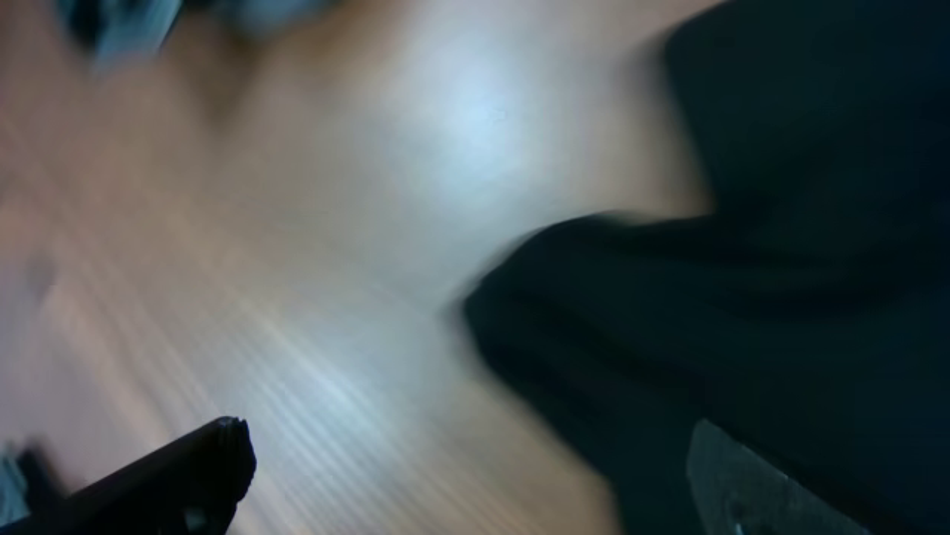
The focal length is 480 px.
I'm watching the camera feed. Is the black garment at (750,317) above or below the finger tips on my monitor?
Above.
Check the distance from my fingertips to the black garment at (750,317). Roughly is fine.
0.13 metres.
